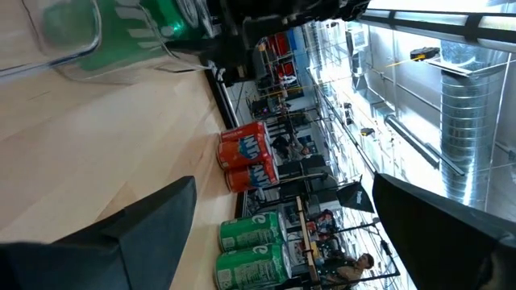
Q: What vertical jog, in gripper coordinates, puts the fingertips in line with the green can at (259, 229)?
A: down: 26.8 cm
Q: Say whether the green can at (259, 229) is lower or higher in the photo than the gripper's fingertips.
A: lower
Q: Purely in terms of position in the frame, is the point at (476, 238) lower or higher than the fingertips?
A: lower
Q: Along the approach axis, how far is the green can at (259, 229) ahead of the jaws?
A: 31.6 cm
